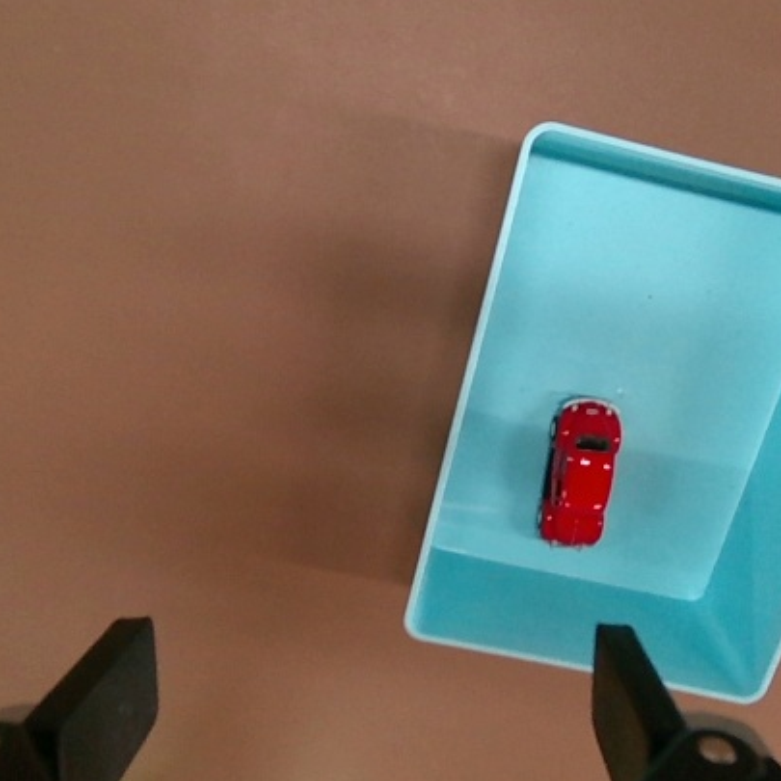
offset from gripper axis to the blue box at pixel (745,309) (cm; positive means right and up) ... [22.8, 6.2]
the car forward offset from the jaw tips along the approach axis (cm) ... 34.2
remaining stroke from fingertips to the blue box (cm) ... 34.9
end effector lateral offset to the car (cm; positive means right) ... 12.0
